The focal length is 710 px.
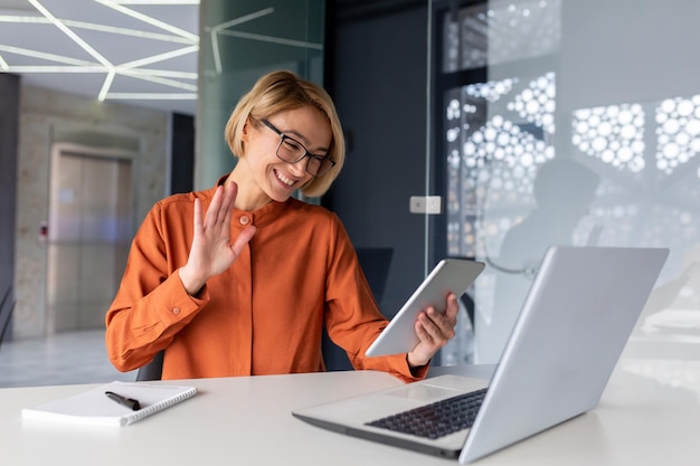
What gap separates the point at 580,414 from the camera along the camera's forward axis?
3.67 ft

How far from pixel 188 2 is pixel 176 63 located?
1899 millimetres

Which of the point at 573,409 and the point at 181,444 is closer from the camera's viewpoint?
the point at 181,444

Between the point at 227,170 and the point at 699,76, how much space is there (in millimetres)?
2395

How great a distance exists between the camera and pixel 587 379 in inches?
40.8

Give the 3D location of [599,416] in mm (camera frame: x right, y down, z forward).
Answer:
(395, 290, 1120)

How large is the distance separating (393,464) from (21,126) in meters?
8.30

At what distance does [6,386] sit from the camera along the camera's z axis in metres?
5.45

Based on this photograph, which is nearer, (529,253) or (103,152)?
(529,253)

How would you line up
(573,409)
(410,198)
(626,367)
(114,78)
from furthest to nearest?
(114,78)
(410,198)
(626,367)
(573,409)

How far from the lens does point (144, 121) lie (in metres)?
9.59

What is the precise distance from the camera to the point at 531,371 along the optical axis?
822mm

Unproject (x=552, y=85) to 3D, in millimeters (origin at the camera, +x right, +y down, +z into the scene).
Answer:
(929, -676, 3242)

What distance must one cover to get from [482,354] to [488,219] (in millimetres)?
651

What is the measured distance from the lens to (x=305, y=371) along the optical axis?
5.71 ft

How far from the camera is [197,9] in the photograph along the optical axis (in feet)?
18.2

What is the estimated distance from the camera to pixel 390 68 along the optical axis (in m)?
4.03

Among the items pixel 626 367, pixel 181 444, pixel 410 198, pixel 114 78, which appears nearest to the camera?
pixel 181 444

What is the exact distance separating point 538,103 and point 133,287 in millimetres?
2302

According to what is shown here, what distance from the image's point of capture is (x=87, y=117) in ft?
29.2

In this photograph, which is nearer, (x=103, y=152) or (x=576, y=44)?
(x=576, y=44)

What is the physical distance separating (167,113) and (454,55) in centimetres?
707

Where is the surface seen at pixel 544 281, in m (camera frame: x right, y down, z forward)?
(0.20, 0.05, 0.74)
